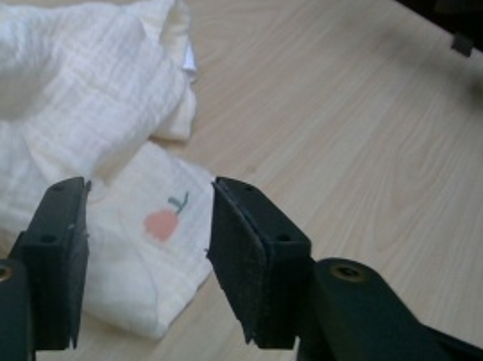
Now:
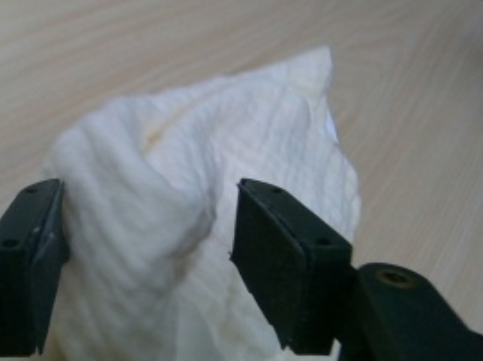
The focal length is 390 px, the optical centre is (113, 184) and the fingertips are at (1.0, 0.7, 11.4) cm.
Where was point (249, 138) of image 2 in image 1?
[86, 40]
